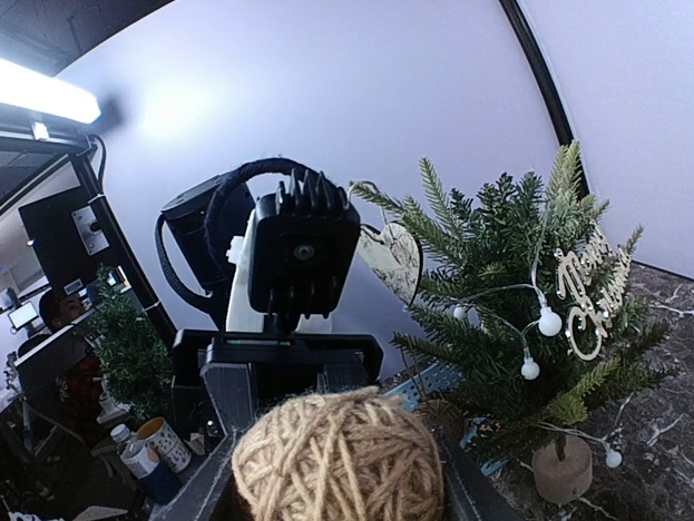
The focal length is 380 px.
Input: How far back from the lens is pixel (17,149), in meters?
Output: 0.409
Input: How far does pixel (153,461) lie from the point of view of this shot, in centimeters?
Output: 63.5
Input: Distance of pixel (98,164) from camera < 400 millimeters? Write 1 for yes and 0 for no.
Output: 0
